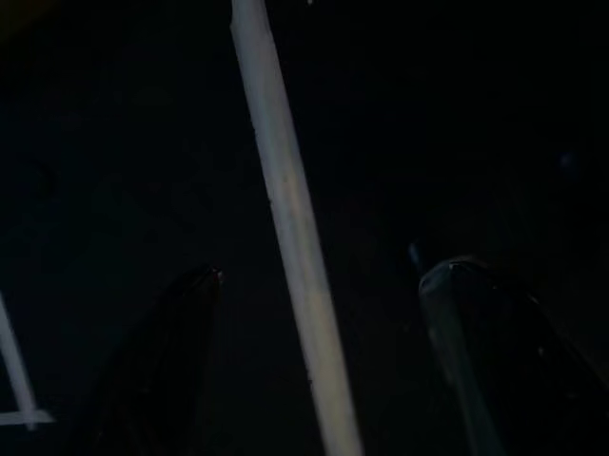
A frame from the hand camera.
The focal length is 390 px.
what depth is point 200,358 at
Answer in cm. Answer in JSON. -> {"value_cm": 9}
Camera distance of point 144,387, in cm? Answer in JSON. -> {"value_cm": 6}
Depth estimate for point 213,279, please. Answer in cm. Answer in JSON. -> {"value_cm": 10}
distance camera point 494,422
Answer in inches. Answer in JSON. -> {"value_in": 3}
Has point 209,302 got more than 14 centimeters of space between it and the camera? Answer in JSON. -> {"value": false}
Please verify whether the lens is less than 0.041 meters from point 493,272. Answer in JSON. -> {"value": false}
